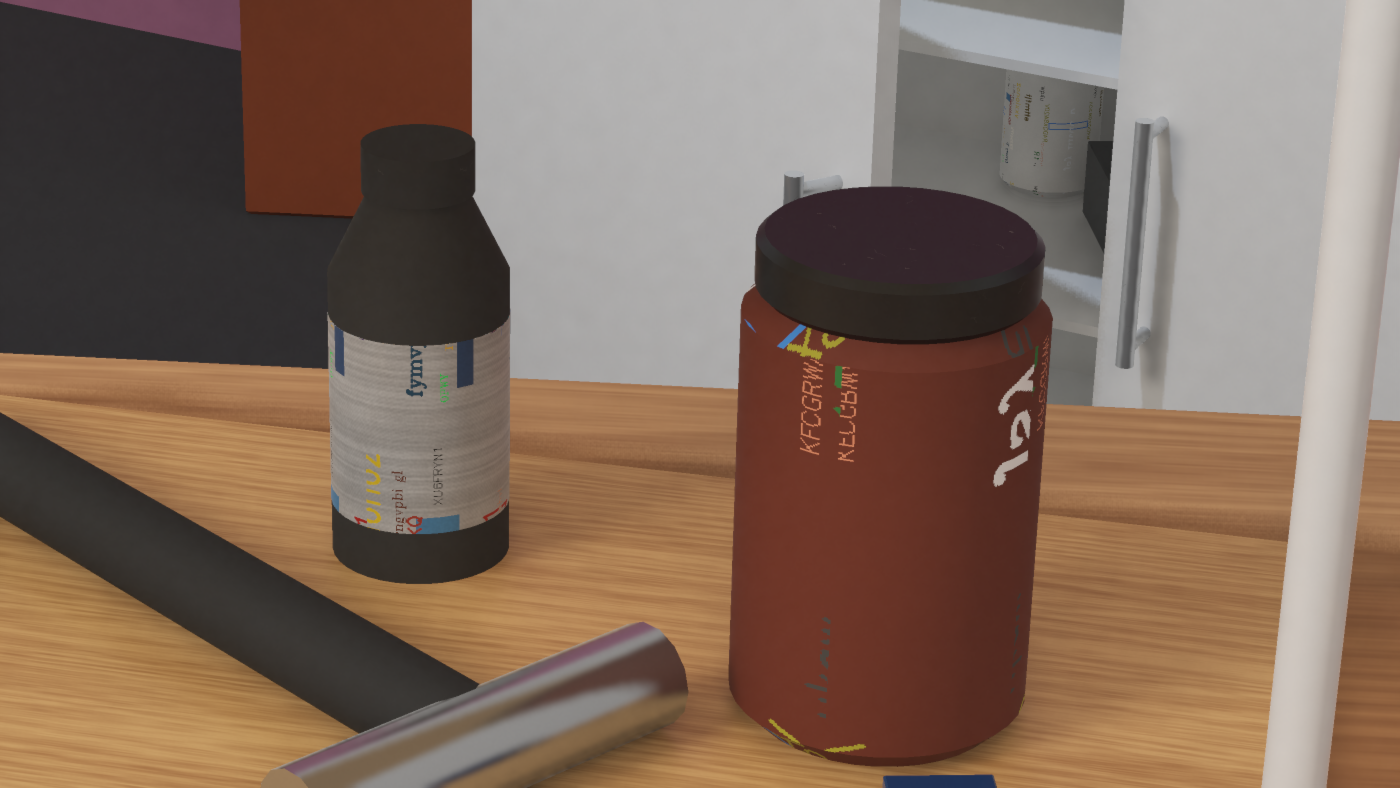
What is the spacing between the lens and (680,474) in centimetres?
96.8

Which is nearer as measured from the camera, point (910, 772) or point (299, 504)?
point (910, 772)

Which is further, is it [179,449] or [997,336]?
[179,449]

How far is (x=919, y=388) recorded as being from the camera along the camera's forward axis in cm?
77.0

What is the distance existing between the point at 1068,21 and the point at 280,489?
118.2 cm

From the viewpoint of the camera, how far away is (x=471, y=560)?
0.903m

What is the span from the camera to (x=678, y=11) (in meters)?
1.929

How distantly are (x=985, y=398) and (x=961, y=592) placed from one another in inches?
1.96

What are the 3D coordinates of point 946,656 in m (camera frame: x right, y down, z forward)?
(0.059, 0.063, 0.801)

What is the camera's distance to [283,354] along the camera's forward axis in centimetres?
275.9

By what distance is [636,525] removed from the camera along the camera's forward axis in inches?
36.88

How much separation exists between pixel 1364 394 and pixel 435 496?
356 millimetres

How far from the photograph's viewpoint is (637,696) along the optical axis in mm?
810

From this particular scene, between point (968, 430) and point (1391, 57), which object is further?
point (968, 430)

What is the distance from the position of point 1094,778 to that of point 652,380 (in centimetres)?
123.5

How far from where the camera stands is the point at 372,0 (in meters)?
2.963

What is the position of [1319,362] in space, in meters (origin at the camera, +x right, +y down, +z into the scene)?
(0.109, -0.006, 0.588)
